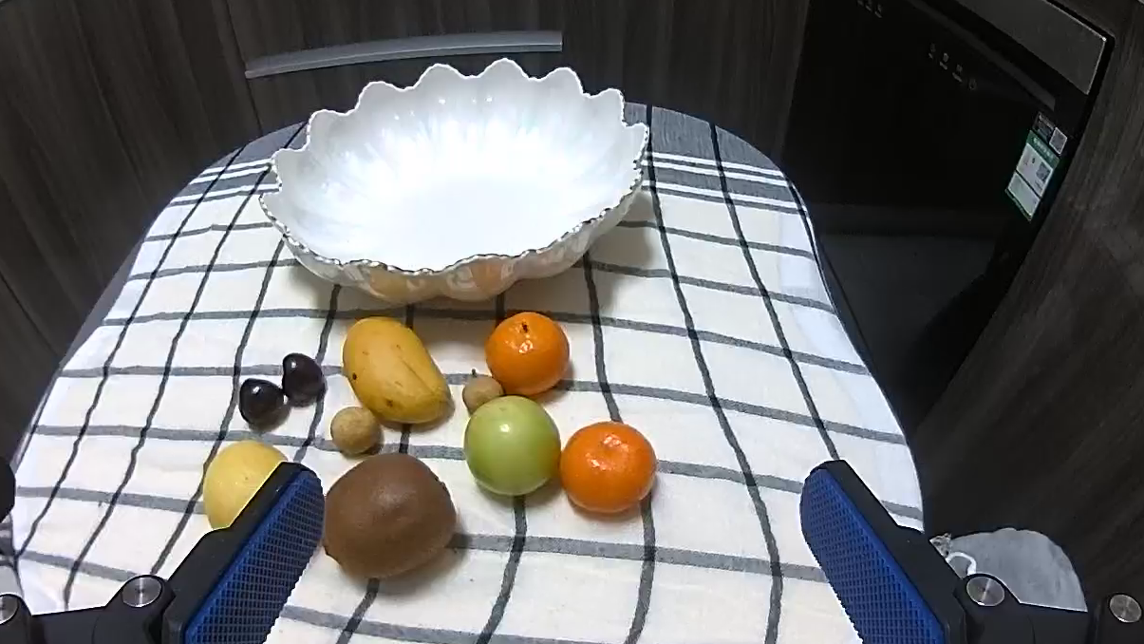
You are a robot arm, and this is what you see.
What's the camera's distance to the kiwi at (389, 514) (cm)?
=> 22.8 cm.
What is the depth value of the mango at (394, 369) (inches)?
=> 12.1 in.
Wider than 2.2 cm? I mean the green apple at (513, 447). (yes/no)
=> Yes.
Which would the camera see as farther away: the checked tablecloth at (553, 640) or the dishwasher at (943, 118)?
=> The dishwasher.
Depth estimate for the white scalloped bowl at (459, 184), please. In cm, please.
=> 47.7 cm.
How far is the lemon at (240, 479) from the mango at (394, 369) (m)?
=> 0.105 m.
